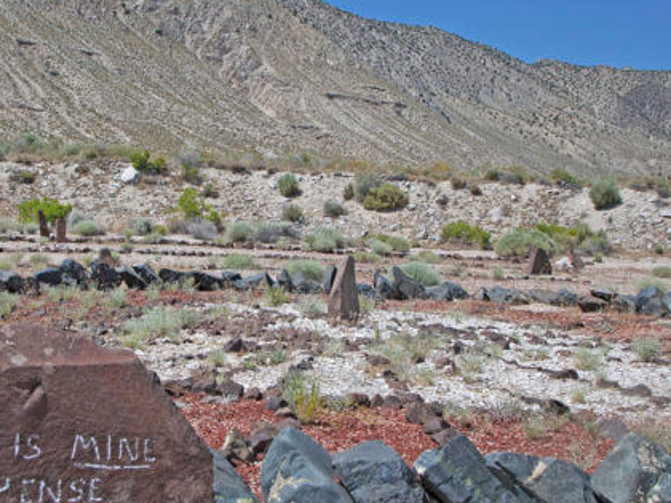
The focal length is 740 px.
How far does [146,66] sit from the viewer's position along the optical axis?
213 ft

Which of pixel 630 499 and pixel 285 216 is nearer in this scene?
pixel 630 499

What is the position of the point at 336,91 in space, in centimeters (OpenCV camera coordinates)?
(0, -1598, 7345)

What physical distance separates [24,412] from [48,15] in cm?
7215

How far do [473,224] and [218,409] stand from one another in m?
27.3

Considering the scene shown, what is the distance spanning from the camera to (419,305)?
14209 millimetres

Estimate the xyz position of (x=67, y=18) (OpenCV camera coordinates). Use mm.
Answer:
(-25432, -22183, 67597)

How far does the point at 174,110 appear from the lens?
57.6 meters

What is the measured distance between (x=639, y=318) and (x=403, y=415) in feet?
28.0

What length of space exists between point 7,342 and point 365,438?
3513mm

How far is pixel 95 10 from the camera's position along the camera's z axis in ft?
237

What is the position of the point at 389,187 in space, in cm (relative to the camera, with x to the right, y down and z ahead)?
(240, -294, 3395)

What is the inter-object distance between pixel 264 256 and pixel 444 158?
48125mm

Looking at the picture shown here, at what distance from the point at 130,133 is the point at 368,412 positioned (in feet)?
158

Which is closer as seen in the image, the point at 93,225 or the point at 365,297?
the point at 365,297

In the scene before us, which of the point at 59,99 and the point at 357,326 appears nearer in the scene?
the point at 357,326

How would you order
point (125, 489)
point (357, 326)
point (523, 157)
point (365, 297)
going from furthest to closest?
point (523, 157) → point (365, 297) → point (357, 326) → point (125, 489)

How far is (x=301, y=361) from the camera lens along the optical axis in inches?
337

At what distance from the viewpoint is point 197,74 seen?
68.8 meters

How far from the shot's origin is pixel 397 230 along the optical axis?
32.1 metres

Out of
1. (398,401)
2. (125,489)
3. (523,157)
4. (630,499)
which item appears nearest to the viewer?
(125,489)

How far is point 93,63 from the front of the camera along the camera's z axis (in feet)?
199

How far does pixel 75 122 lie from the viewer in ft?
168
